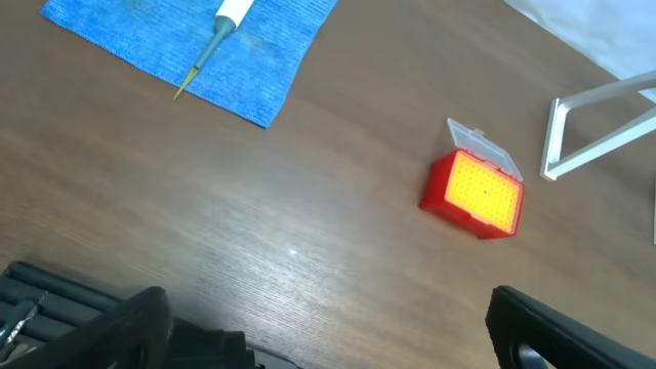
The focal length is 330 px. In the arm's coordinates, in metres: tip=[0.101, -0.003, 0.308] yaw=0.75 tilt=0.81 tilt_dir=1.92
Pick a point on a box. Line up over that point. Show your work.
Box: pixel (474, 193)
Going straight down, the gripper lands at: (234, 281)
Gap right in the picture ≈ 0.301 m
Gap up in the picture ≈ 0.124 m
Picture right, in the arm's axes = (cos(yaw), sin(yaw)) = (cos(0.75), sin(0.75)) = (0.732, 0.682)
Picture up, in the arm's axes = (-sin(yaw), cos(yaw)) = (-0.682, 0.732)
Move = gap right × picture right + gap up × picture up = 0.301 × (0.732, 0.682) + 0.124 × (-0.682, 0.732) = (0.136, 0.296) m
Goal = tip + move = (0.101, -0.003) + (0.136, 0.296) = (0.237, 0.293) m
Distance to move = √(0.136² + 0.296²) = 0.326 m
Lined up already (within 0.02 m)? 0.326 ≥ 0.02, so no
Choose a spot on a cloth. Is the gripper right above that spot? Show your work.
Cloth: pixel (268, 46)
Going straight down, the gripper lands at: (234, 281)
Gap right in the picture ≈ 0.015 m
Gap up in the picture ≈ 0.322 m
Picture right, in the arm's axes = (cos(yaw), sin(yaw)) = (cos(0.75), sin(0.75)) = (0.732, 0.682)
Picture up, in the arm's axes = (-sin(yaw), cos(yaw)) = (-0.682, 0.732)
Move = gap right × picture right + gap up × picture up = 0.015 × (0.732, 0.682) + 0.322 × (-0.682, 0.732) = (-0.209, 0.246) m
Goal = tip + move = (0.101, -0.003) + (-0.209, 0.246) = (-0.108, 0.243) m
Distance to move = √((-0.209)² + 0.246²) = 0.323 m
Lined up (within 0.02 m)? 0.323 ≥ 0.02, so no
